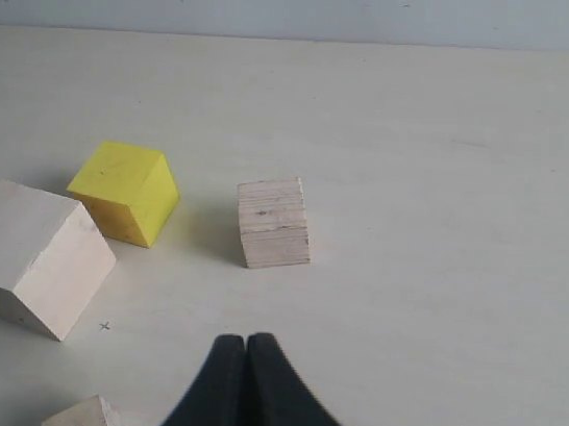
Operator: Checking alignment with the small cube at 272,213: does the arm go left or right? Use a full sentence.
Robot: The small cube at 272,213 is positioned to the gripper's right.
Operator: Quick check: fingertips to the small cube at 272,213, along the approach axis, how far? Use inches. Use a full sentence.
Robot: For the fingertips to be even with the small cube at 272,213, the arm must advance 10.3 inches.
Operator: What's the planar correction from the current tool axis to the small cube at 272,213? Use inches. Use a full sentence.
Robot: The alignment correction needed for the small cube at 272,213 in gripper coordinates is 1.0 inches to the right and 1.9 inches down.
